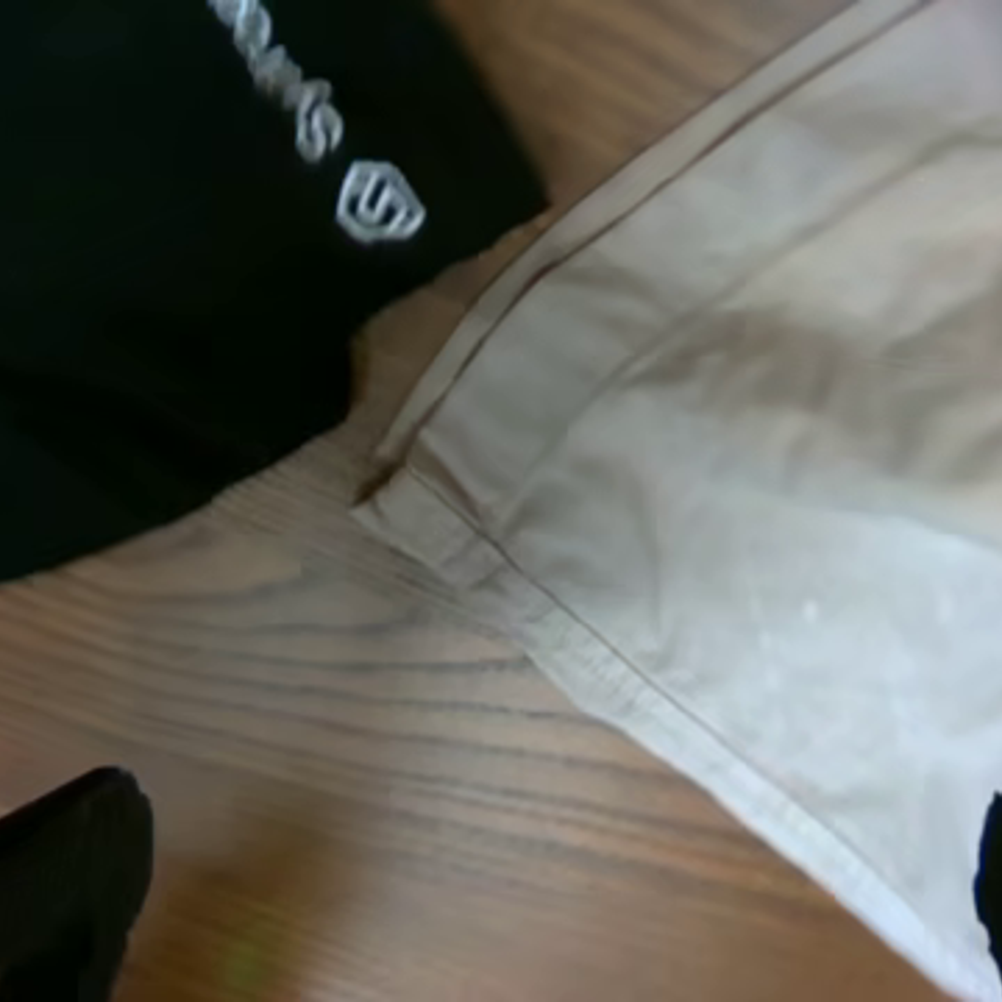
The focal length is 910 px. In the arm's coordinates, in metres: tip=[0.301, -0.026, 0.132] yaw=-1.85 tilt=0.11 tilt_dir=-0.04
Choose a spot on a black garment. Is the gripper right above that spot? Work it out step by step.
Black garment: pixel (32, 288)
Spot straight below the gripper: (584, 443)
Error right in the picture ≈ -0.126 m
Error up in the picture ≈ 0.039 m
Picture right, in the arm's axes = (cos(yaw), sin(yaw)) = (cos(-1.85), sin(-1.85)) = (-0.276, -0.961)
Picture up, in the arm's axes = (-sin(yaw), cos(yaw)) = (0.961, -0.276)
Move = error right × picture right + error up × picture up = -0.126 × (-0.276, -0.961) + 0.039 × (0.961, -0.276) = (0.072, 0.110) m
Goal = tip + move = (0.301, -0.026) + (0.072, 0.110) = (0.373, 0.084) m
Distance to move = √(0.072² + 0.110²) = 0.131 m
Lined up (within 0.02 m)? 0.131 ≥ 0.02, so no
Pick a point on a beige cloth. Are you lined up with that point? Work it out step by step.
Beige cloth: pixel (880, 435)
Spot straight below the gripper: (584, 443)
Error right in the picture ≈ 0.074 m
Error up in the picture ≈ 0.004 m
Picture right, in the arm's axes = (cos(yaw), sin(yaw)) = (cos(-1.85), sin(-1.85)) = (-0.276, -0.961)
Picture up, in the arm's axes = (-sin(yaw), cos(yaw)) = (0.961, -0.276)
Move = error right × picture right + error up × picture up = 0.074 × (-0.276, -0.961) + 0.004 × (0.961, -0.276) = (-0.017, -0.072) m
Goal = tip + move = (0.301, -0.026) + (-0.017, -0.072) = (0.284, -0.098) m
Distance to move = √((-0.017)² + (-0.072)²) = 0.074 m
Lined up (within 0.02 m)? 0.074 ≥ 0.02, so no
